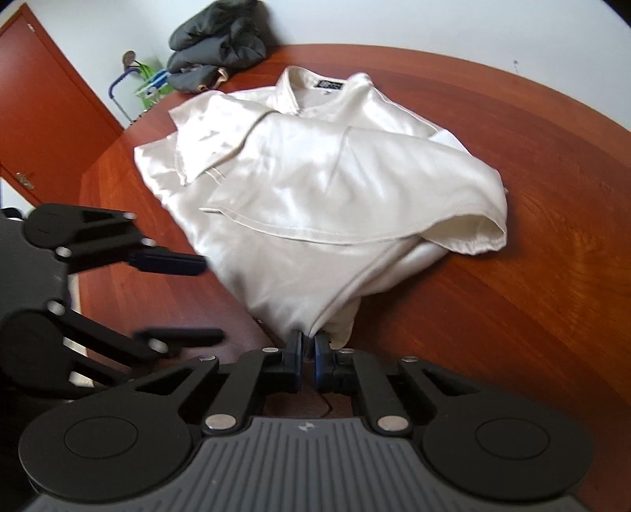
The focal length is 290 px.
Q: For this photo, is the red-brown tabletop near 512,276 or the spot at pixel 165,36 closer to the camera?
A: red-brown tabletop near 512,276
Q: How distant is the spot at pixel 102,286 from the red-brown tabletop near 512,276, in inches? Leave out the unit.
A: 19.7
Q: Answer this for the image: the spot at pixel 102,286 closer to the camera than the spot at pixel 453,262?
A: No
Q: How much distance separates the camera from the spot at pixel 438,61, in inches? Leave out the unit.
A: 13.9
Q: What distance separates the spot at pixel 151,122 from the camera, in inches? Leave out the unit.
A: 28.3
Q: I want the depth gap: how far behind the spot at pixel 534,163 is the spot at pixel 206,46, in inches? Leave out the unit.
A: 14.3
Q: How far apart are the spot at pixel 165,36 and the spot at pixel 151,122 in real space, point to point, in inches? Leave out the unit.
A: 38.5
